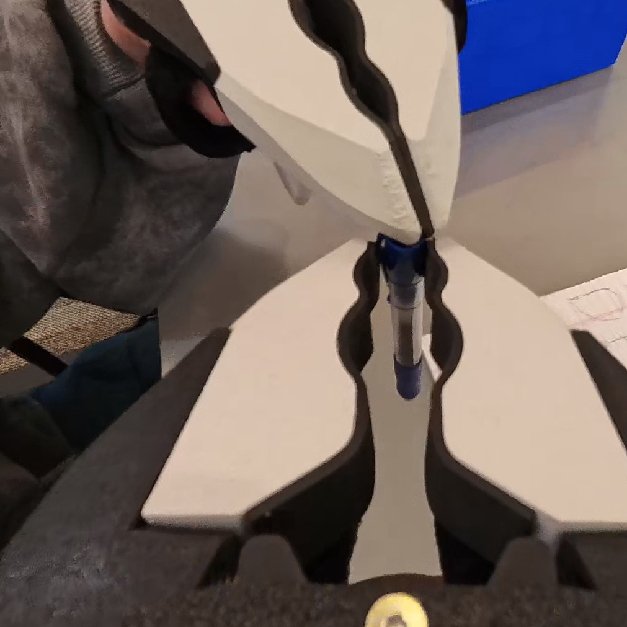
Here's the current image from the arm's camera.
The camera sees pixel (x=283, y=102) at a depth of 0.11 m.
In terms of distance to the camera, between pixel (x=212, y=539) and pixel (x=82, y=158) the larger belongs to pixel (x=82, y=158).
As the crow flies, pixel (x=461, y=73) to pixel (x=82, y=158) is 0.28 m.
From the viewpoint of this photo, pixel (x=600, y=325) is 0.29 m away.
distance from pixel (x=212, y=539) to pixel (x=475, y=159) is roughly 0.38 m
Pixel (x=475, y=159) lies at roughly 0.38 m from the camera.
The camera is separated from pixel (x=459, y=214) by 0.36 m.
